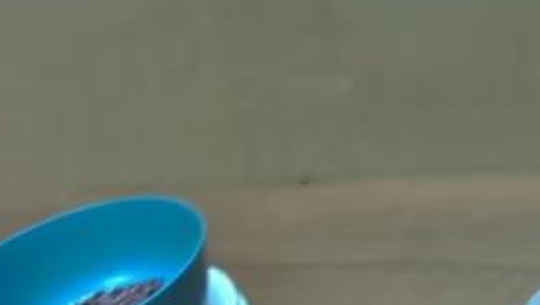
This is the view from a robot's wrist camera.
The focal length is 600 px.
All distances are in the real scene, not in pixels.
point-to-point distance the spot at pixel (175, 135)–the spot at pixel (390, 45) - 28 centimeters
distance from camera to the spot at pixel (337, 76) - 60 centimeters
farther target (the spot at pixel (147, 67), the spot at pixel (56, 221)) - the spot at pixel (147, 67)
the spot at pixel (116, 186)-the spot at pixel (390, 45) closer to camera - the spot at pixel (390, 45)
